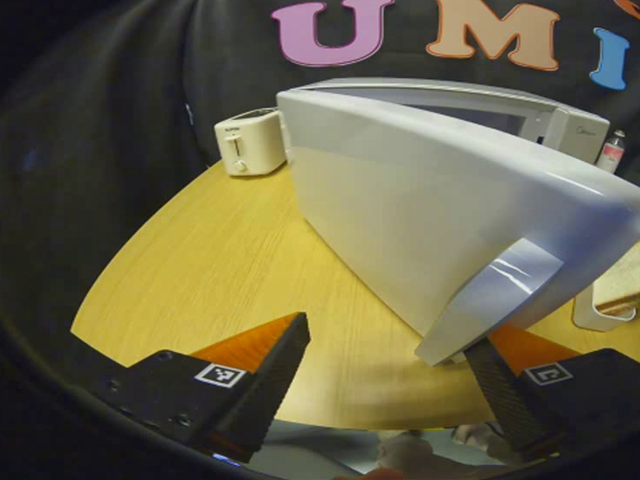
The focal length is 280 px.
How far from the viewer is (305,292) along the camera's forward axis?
34.0cm

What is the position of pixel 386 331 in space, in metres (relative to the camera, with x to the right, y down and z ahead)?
(0.067, 0.114, 0.279)

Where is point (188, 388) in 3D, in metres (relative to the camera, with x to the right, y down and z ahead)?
(-0.047, 0.056, 0.072)

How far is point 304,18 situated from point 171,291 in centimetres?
73.3

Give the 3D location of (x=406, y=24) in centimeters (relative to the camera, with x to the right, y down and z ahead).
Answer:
(16.2, -56.3, 42.6)

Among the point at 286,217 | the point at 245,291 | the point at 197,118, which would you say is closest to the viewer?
the point at 245,291

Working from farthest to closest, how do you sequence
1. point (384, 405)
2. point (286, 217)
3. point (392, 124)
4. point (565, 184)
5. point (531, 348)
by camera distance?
point (286, 217), point (384, 405), point (392, 124), point (531, 348), point (565, 184)

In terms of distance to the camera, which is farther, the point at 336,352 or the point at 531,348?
the point at 336,352

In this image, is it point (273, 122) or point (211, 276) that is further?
point (273, 122)

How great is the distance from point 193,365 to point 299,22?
78.5 cm

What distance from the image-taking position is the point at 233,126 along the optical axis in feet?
1.75

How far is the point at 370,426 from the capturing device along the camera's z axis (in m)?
0.20

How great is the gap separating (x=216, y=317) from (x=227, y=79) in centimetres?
71.8

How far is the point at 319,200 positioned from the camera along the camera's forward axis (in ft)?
1.02

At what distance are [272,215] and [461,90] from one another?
376 mm

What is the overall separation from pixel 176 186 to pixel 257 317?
0.69m

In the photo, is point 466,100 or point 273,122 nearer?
point 466,100

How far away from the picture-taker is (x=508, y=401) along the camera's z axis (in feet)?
0.21

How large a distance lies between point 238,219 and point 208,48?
1.994ft

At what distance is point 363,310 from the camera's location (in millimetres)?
306

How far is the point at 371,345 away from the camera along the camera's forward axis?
26.9 cm

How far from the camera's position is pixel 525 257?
0.271ft

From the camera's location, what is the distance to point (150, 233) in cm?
48.1
